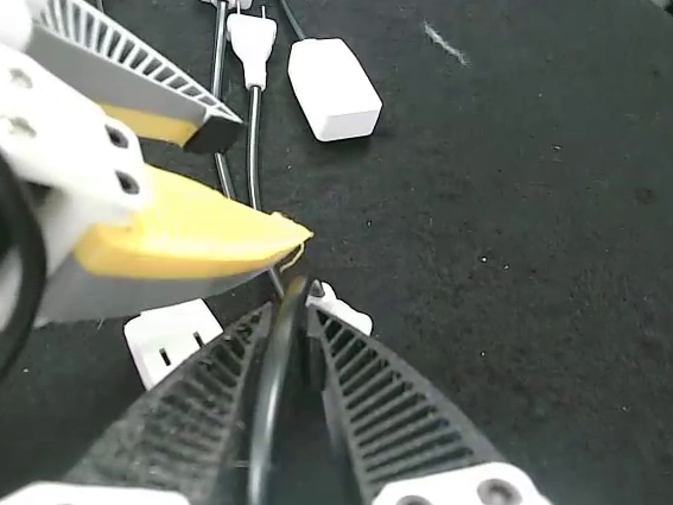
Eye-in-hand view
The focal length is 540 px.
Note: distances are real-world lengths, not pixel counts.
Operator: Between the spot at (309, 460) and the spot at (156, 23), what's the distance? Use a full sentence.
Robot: Measured point to point, the spot at (309, 460) and the spot at (156, 23) are 21.2 cm apart.
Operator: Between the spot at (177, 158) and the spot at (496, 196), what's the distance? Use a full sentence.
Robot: Measured point to point, the spot at (177, 158) and the spot at (496, 196) are 15.0 cm apart.
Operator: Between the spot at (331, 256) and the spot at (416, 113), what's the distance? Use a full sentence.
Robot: Measured point to point, the spot at (331, 256) and the spot at (416, 113) are 9.5 cm apart.
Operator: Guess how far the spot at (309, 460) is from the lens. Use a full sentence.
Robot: The distance from the camera to the spot at (309, 460) comes out to 19.0 cm.
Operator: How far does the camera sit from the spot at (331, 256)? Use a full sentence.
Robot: The camera is separated from the spot at (331, 256) by 22.7 cm.
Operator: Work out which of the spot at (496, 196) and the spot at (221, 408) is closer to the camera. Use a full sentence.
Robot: Of the spot at (496, 196) and the spot at (221, 408), nearest the camera position is the spot at (221, 408).
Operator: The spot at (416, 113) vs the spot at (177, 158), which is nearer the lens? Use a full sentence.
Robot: In the depth comparison of the spot at (416, 113) and the spot at (177, 158), the closer one is the spot at (177, 158).
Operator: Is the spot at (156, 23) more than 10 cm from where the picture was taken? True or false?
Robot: True.
